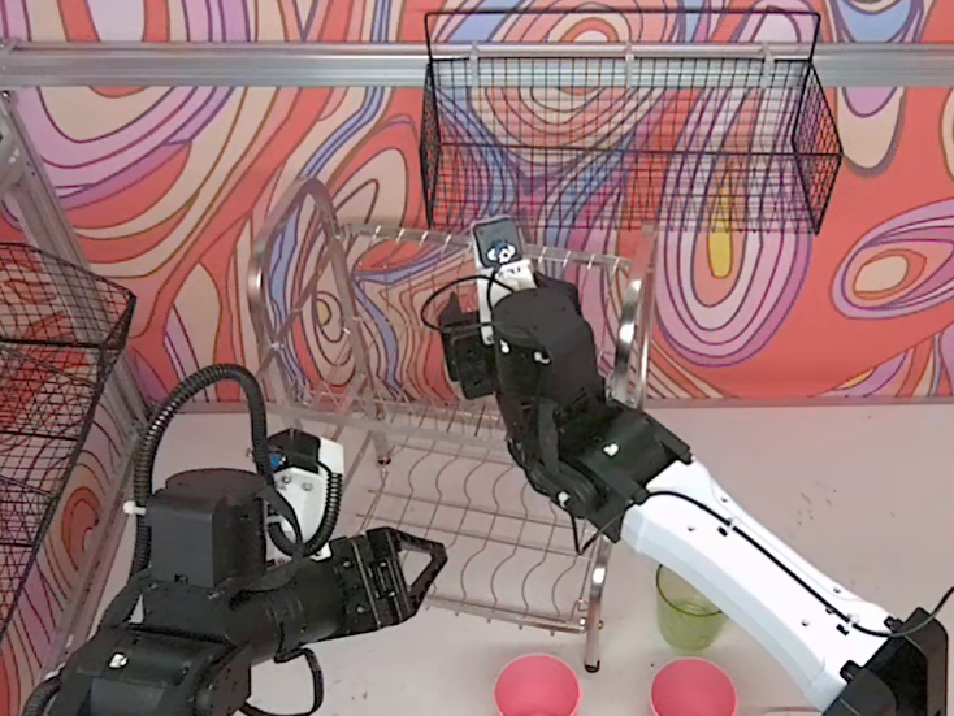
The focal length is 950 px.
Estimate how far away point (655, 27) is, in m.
0.938
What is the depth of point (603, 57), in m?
0.909
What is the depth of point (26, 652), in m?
1.011
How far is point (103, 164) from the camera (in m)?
1.014
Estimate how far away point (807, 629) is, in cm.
58.8
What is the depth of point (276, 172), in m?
1.035
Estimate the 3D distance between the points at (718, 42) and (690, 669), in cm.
61.3
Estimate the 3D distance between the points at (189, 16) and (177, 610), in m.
0.651
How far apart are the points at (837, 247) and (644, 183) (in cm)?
25.2
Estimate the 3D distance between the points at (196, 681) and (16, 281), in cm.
67.1
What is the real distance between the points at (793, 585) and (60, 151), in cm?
88.2
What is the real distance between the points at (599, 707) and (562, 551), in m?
0.171
